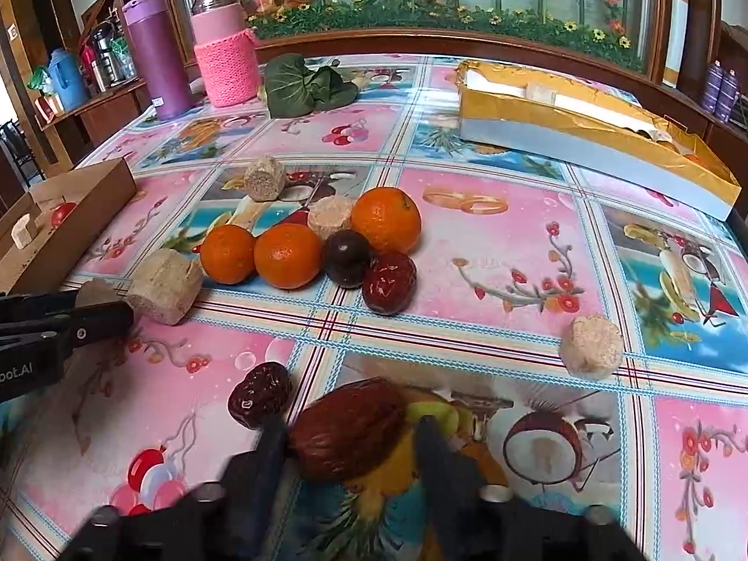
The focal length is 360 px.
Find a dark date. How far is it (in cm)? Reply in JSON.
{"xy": [263, 392], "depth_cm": 12.6}
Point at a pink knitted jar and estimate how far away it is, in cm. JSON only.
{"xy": [228, 63], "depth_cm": 34.7}
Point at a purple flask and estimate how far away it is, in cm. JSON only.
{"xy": [159, 63], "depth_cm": 35.6}
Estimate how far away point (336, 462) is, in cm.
10.9
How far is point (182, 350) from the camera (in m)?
0.16
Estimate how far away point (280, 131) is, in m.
0.31
